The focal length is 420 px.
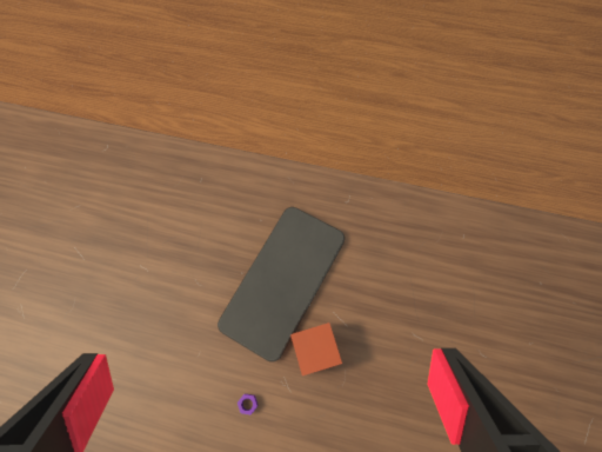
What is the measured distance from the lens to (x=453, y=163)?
1238 millimetres

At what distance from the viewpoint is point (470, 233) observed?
1.388ft

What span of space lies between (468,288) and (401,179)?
860mm

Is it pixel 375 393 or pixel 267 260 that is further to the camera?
pixel 267 260

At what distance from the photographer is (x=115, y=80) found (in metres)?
1.404

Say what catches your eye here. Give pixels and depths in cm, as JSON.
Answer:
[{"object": "block", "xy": [315, 349], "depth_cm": 36.6}, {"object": "nut", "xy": [241, 404], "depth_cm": 38.4}, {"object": "phone", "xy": [281, 284], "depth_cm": 41.3}]

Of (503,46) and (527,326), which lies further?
(503,46)

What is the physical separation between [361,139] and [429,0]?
0.568 meters

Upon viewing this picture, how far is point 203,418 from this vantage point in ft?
1.278

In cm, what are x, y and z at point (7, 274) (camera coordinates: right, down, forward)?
(-31.0, 5.1, 44.4)

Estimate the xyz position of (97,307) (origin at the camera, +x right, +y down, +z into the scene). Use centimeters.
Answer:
(-20.7, 8.3, 42.7)

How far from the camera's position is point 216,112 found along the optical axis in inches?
52.85

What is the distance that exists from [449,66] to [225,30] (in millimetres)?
755

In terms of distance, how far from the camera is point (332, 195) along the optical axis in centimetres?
44.5

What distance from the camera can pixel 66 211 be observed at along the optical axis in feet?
1.511

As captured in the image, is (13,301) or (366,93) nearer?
(13,301)

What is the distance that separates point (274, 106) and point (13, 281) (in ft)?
3.341

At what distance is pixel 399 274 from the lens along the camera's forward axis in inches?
16.37
